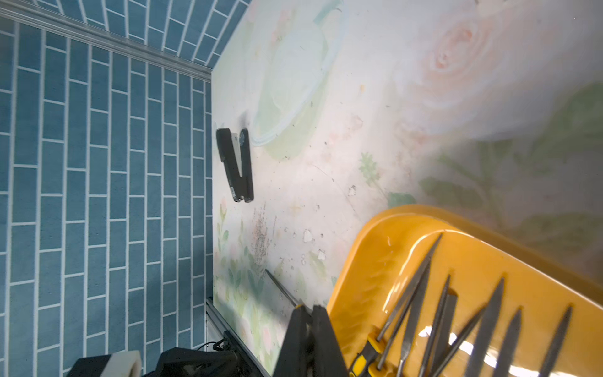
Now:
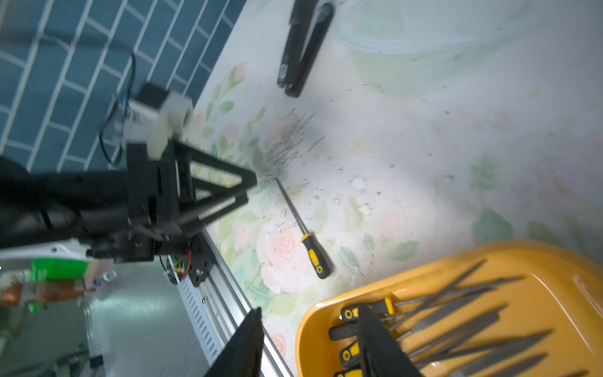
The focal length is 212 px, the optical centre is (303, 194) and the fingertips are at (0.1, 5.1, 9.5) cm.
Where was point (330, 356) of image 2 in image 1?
out of view
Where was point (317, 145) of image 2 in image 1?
[275, 225]
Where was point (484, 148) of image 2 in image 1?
[358, 149]
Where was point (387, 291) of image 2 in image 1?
[367, 325]
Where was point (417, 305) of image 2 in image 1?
[391, 327]
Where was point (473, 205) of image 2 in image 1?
[378, 198]
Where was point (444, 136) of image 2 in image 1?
[332, 160]
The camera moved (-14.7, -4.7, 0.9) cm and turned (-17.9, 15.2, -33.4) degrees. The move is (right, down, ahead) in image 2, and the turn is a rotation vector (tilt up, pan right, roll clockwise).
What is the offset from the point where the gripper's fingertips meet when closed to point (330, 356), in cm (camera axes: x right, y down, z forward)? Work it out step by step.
Same point in image 1: out of view, so can't triangulate
Estimated depth ≈ 24.5 cm
Right of the camera ≈ 3.2 cm
Down from the camera ≈ 17.4 cm
Offset = (right, down, depth) − fingertips = (3.2, 17.4, 24.5) − (0.1, 5.1, 9.5) = (3.1, 12.3, 15.0) cm
Between the fingers? no
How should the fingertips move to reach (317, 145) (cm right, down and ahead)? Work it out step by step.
Same point in image 1: (275, 225)
Lens distortion: small
With the camera's turn undone = (275, 225) rotated by (17.9, -15.2, 33.4) degrees = (222, 121)
Disparity in x = 222 − 317 = -95 px
Pixels from centre = 222 − 303 = -81 px
Depth = (focal length × move right − pixels from centre × move ahead) / disparity = (212 × (-14.7) − (-81) × 0.9) / (-95) = (-3116.4 − (-72.9)) / (-95) = -3043.5 / (-95) = 32.0 cm
Right of the camera ≈ 2.1 cm
Down from the camera ≈ -6.9 cm
Offset = (right, down, depth) − fingertips = (2.1, -6.9, 32.0) − (0.1, 5.1, 9.5) = (2.0, -12.0, 22.5) cm
Between the fingers? no
